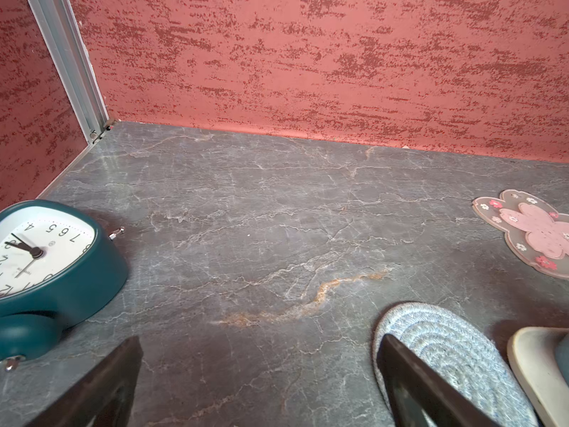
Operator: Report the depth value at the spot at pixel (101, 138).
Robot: I'd estimate 33.5 centimetres.
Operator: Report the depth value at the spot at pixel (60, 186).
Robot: I'd estimate 25.6 centimetres.
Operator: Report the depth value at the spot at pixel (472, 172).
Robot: I'd estimate 41.5 centimetres.
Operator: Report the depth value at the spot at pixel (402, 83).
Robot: I'd estimate 40.1 centimetres.
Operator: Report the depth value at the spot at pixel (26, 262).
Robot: I'd estimate 14.4 centimetres.
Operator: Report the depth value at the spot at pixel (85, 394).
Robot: I'd estimate 6.1 centimetres.
